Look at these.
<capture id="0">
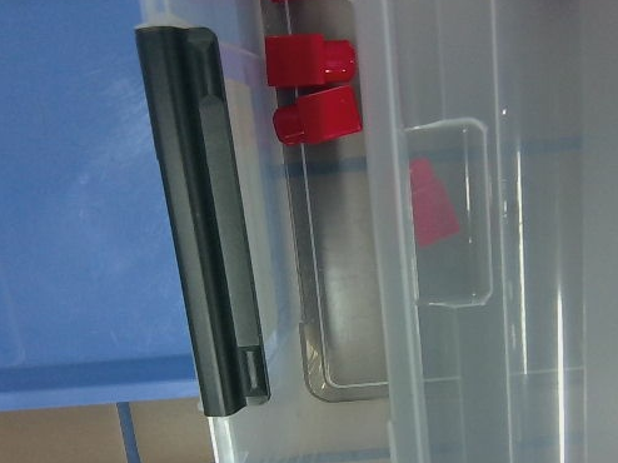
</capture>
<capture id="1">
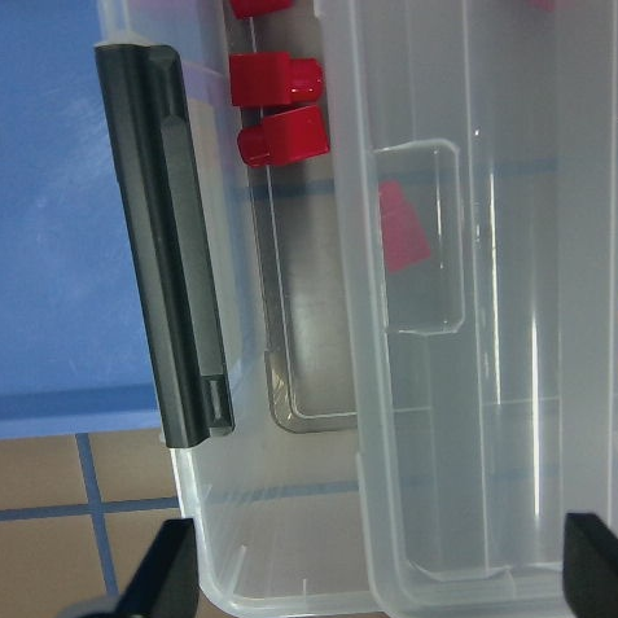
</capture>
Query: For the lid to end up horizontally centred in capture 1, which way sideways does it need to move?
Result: left
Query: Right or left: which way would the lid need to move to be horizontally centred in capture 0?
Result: left
